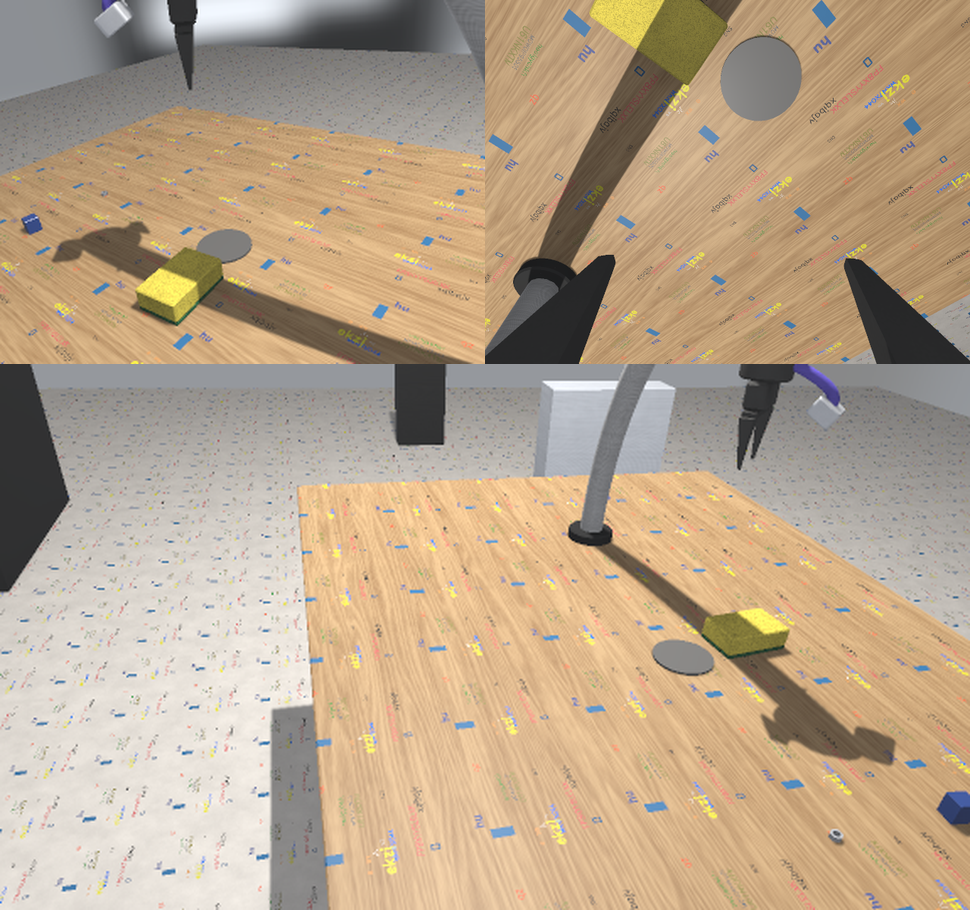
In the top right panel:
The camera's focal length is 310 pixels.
<question>how far do I still have to push forward to be even with the sponge
Use centimeters.</question>
<answer>25.3cm</answer>
<question>How much more forward travel do the fingers need to be level with the coaster? Use centimeters.</question>
<answer>28.9cm</answer>
<question>what's the side-to-side gap from the fingers to the coaster
Use centimeters.</question>
<answer>3.3cm to the right</answer>
<question>If you want to line up with the sponge, is it a left or a right move?</question>
<answer>Left</answer>
